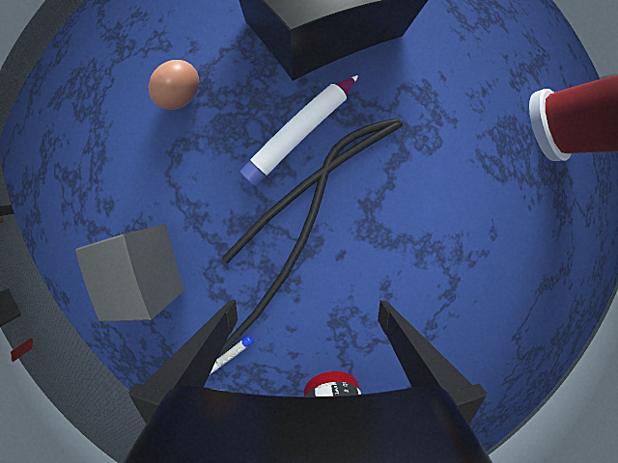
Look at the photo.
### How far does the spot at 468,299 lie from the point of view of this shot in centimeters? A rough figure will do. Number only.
19

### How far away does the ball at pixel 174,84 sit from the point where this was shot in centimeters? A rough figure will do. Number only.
12

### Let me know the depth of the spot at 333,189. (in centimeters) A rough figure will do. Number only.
17

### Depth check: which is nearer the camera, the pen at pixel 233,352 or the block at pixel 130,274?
block

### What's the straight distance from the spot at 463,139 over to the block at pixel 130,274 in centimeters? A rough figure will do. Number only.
27

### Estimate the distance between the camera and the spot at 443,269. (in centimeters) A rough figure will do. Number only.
19

